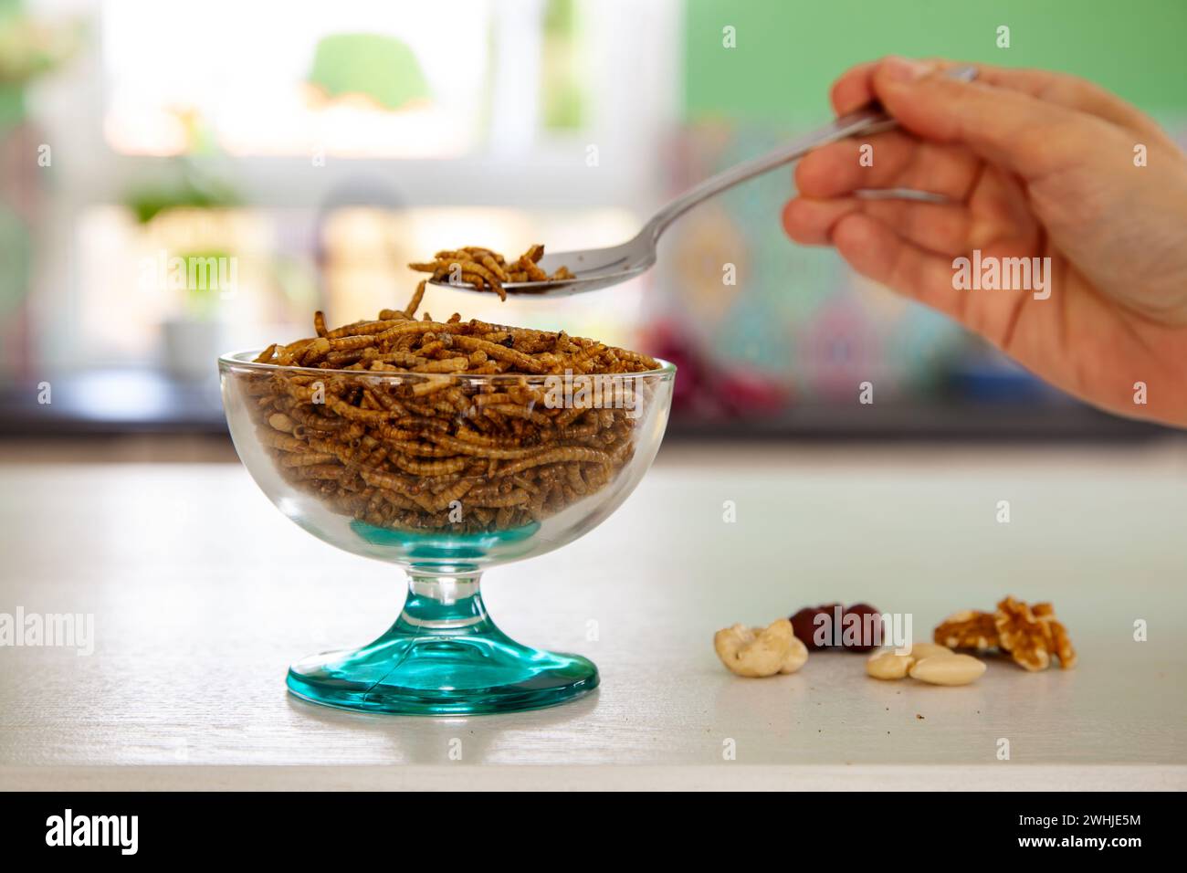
<question>Measure the peanut located at (948,668) for me, longest side.
A) 0.6 inches
B) 2.3 inches
C) 4.4 inches
D) 1.2 inches</question>
<answer>A</answer>
<question>need width of the pile of mealworms located at (443,421)
A) 4.8 inches
B) 3.0 inches</question>
<answer>B</answer>
<question>Estimate the true distance between the walnut half located at (1033,635) and the cashew nut located at (761,648).
A) 21.5 inches
B) 5.2 inches
C) 2.6 inches
D) 10.6 inches</question>
<answer>C</answer>
<question>How far is the peanut located at (948,668) away from the glass dessert bowl located at (443,509)?
A) 2.2 inches
B) 4.6 inches</question>
<answer>B</answer>
